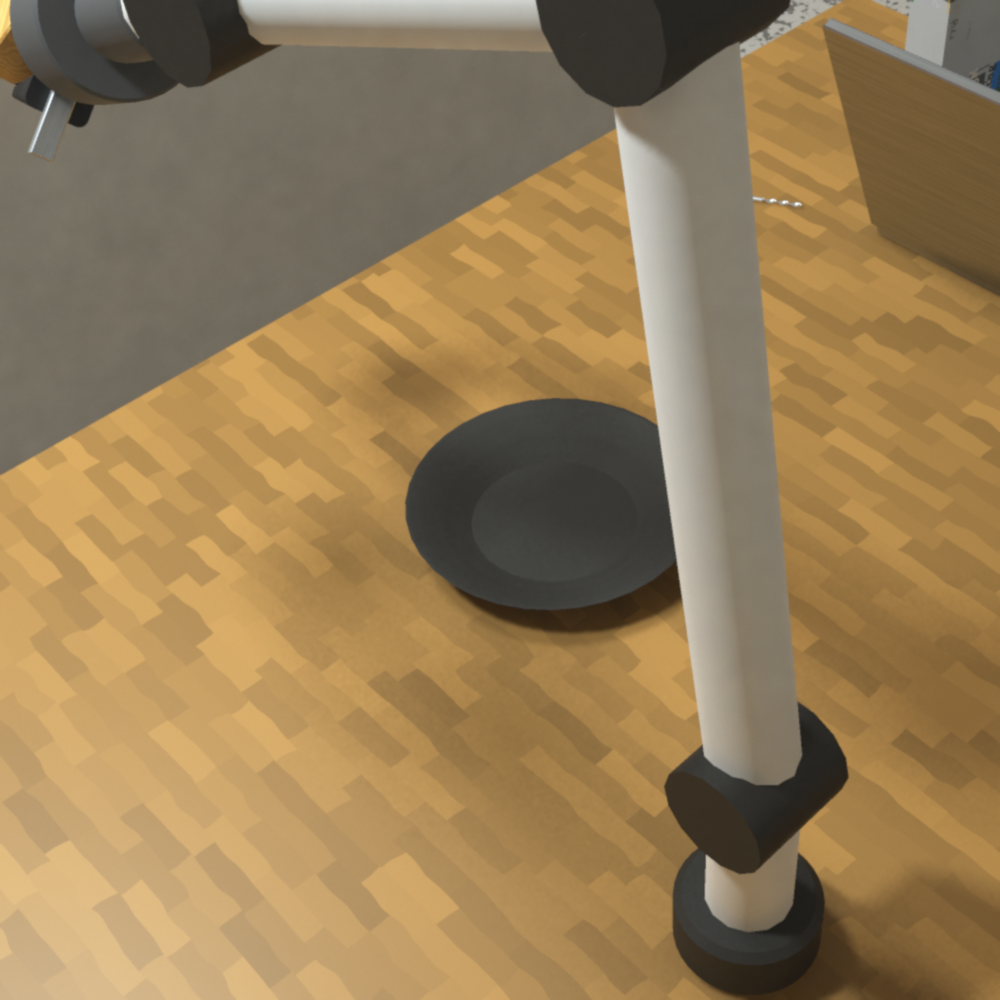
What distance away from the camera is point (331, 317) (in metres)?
1.170

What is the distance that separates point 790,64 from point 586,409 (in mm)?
450

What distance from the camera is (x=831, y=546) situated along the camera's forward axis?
992 mm

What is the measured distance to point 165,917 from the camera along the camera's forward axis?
2.780ft

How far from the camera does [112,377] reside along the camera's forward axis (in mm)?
1484

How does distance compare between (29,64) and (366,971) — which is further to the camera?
(366,971)

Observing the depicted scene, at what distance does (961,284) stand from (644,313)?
63.3 cm

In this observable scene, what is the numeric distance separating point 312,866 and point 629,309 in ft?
1.522

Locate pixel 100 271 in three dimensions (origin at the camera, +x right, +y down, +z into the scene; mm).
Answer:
(-329, -188, 1416)

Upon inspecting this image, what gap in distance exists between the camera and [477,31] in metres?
0.537

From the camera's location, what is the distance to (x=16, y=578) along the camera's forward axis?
1017 mm

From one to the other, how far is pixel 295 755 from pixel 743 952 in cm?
26.6

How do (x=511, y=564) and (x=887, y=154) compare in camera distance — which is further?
(x=887, y=154)

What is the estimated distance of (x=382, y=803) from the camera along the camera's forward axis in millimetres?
887

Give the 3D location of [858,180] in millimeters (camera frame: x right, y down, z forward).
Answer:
(258, -230, 1241)

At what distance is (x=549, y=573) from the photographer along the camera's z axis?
38.82 inches

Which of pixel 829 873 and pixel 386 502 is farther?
pixel 386 502

